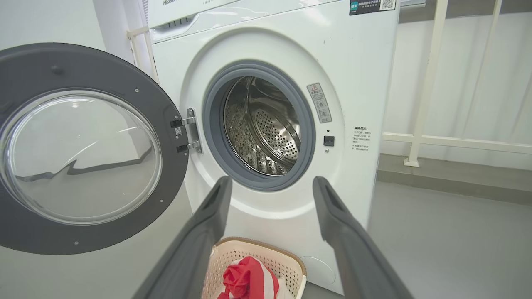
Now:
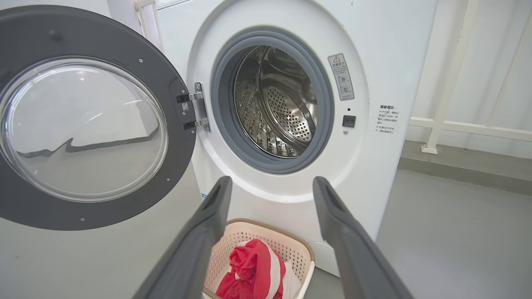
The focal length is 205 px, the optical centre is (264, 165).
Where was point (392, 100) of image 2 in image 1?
[364, 122]
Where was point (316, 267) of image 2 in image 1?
[308, 282]
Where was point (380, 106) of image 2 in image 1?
[355, 127]
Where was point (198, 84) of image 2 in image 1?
[191, 109]
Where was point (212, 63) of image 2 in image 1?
[203, 91]
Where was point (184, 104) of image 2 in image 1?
[177, 129]
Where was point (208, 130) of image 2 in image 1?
[199, 152]
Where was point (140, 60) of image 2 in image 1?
[136, 90]
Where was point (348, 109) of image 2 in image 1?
[327, 130]
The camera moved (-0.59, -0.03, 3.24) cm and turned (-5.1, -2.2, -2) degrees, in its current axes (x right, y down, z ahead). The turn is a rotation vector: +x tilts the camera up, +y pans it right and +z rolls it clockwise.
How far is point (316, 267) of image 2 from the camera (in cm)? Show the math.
In image 1: (308, 282)
Lens distortion: small
Corrected for the turn = (308, 282) rotated by (5.1, 2.2, 2) degrees = (310, 261)
Shift in x = 310 - 316 = -6 px, too small to triangulate
Estimated depth ≈ 62.8 cm
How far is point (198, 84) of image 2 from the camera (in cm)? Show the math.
In image 1: (191, 109)
Lens distortion: small
Corrected for the turn = (191, 109) rotated by (5.1, 2.2, 2) degrees = (200, 87)
Shift in y = 87 - 84 = 3 px, too small to triangulate
Estimated depth ≈ 56.4 cm
